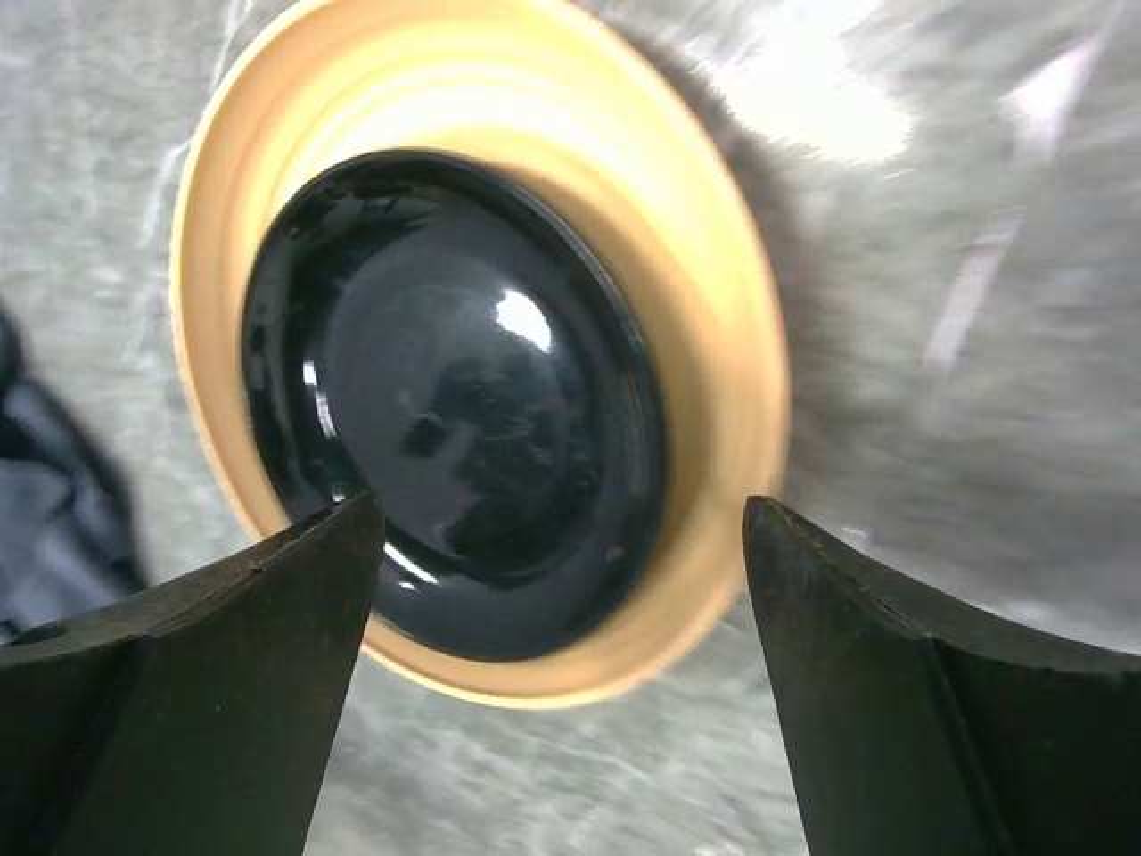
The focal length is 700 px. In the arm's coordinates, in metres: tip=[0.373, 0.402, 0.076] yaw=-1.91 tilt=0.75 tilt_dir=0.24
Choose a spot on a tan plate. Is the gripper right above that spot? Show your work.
Tan plate: pixel (525, 88)
Where the gripper would land: (617, 471)
Gap right in the picture ≈ -0.028 m
Gap up in the picture ≈ 0.091 m
Picture right, in the arm's axes = (cos(yaw), sin(yaw)) = (cos(-1.91), sin(-1.91)) = (-0.333, -0.943)
Picture up, in the arm's axes = (-sin(yaw), cos(yaw)) = (0.943, -0.333)
Move = gap right × picture right + gap up × picture up = -0.028 × (-0.333, -0.943) + 0.091 × (0.943, -0.333) = (0.095, -0.004) m
New position = tip + move = (0.373, 0.402) + (0.095, -0.004) = (0.468, 0.398) m
Distance to move = √(0.095² + (-0.004)²) = 0.095 m
Lined up (within 0.02 m)? 0.095 ≥ 0.02, so no
